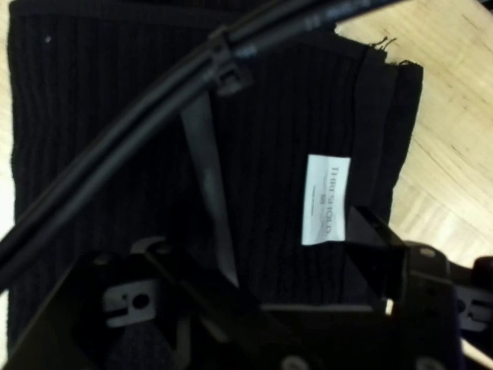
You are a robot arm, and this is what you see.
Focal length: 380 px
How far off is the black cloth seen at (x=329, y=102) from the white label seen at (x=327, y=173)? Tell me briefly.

About 3 cm, straight-line.

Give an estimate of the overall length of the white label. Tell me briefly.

I'd guess 4 cm.

